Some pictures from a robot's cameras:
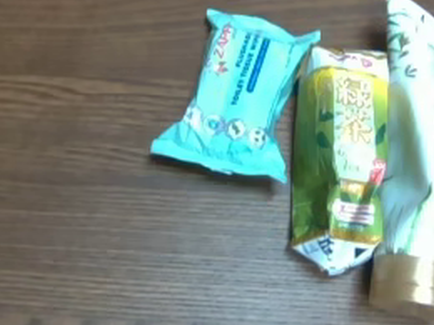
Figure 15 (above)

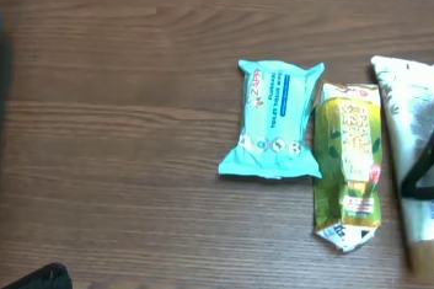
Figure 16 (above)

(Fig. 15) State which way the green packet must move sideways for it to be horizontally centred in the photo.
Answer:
left
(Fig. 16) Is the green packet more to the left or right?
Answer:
right
